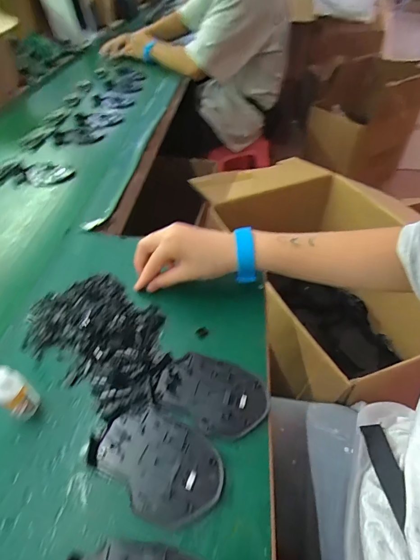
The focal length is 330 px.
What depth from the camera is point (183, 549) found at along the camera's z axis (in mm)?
246

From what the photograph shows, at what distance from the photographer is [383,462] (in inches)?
13.56

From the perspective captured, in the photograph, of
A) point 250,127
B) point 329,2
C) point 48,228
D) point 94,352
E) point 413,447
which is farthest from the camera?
point 329,2

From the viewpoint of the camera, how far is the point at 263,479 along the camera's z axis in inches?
10.85

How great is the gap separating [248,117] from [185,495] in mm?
1347

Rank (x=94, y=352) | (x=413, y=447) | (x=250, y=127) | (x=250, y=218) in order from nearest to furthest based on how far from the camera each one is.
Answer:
1. (x=413, y=447)
2. (x=94, y=352)
3. (x=250, y=218)
4. (x=250, y=127)

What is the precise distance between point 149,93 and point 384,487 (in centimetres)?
118.1

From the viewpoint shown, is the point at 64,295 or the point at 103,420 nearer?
the point at 103,420

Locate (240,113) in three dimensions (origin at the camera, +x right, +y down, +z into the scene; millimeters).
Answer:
(120, -659, 1307)

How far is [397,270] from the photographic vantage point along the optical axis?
38.5 cm

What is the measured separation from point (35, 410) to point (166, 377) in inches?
5.03

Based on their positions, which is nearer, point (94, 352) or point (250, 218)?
point (94, 352)

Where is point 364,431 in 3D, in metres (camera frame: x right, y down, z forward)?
(0.190, 0.186, 0.406)

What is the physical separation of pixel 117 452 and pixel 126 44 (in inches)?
52.10

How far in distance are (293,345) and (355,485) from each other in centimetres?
22.6

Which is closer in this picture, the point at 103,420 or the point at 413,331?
the point at 103,420

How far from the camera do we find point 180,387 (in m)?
0.334

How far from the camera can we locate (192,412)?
0.317m

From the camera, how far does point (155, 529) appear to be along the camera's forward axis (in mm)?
255

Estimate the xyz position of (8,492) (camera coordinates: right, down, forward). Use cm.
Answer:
(-16.9, 17.8, 27.7)

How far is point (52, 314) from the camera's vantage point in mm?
389

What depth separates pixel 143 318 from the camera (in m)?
0.379

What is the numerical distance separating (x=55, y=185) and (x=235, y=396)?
0.511 metres
